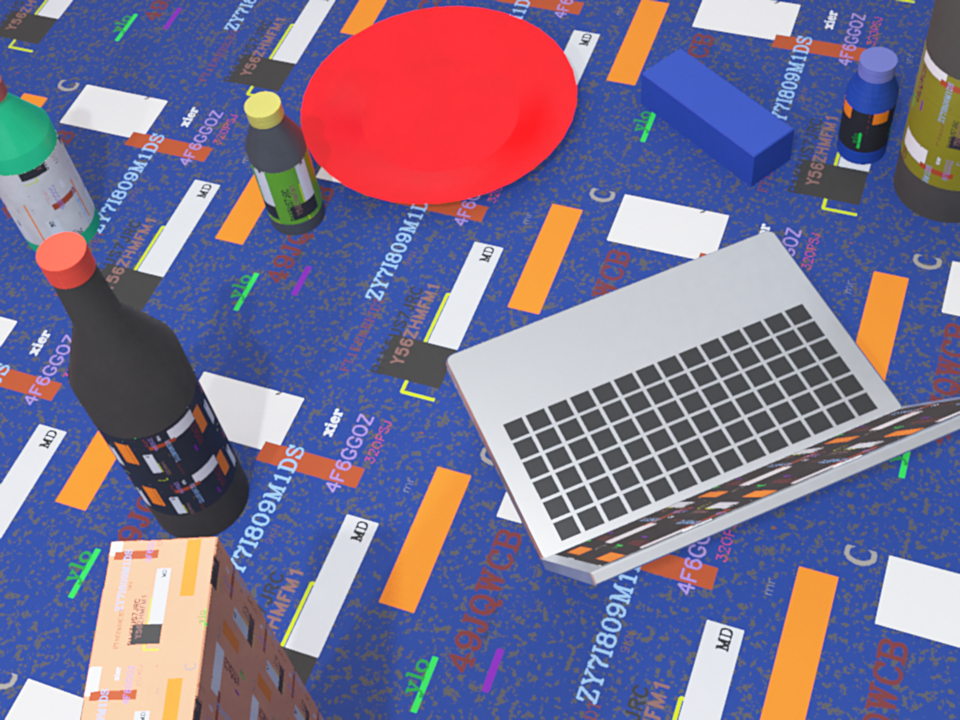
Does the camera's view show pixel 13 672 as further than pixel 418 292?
No

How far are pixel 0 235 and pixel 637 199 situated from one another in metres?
0.585

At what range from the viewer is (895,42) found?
1.219 meters

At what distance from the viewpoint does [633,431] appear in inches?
38.97

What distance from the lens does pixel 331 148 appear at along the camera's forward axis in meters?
1.191

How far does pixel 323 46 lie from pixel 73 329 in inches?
22.52

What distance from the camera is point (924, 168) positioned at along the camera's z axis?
1.057 meters

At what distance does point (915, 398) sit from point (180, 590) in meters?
0.621

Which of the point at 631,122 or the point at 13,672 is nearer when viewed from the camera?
the point at 13,672

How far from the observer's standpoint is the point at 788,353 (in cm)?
101.7

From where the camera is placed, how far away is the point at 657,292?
1.064 meters

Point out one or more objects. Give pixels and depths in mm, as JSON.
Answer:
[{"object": "laptop", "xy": [681, 409], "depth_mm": 997}, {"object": "block", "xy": [716, 117], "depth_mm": 1132}]

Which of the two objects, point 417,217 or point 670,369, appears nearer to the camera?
point 670,369

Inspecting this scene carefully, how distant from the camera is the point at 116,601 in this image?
0.606 m

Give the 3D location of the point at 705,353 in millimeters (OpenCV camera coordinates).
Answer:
(179, -5, 1024)

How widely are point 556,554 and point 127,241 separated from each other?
0.513 meters

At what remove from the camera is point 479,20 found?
1268 millimetres

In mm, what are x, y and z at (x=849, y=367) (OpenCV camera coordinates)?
(287, 6, 1004)
